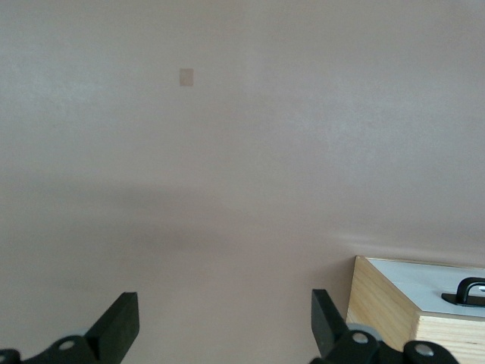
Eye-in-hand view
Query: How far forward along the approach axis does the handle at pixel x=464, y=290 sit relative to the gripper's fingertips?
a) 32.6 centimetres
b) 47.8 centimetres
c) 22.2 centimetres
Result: c) 22.2 centimetres
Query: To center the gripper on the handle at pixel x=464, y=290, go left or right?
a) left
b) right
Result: b) right
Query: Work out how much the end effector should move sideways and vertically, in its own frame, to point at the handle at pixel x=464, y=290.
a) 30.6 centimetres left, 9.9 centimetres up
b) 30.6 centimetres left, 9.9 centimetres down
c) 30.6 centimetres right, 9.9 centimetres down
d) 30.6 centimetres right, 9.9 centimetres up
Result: c) 30.6 centimetres right, 9.9 centimetres down
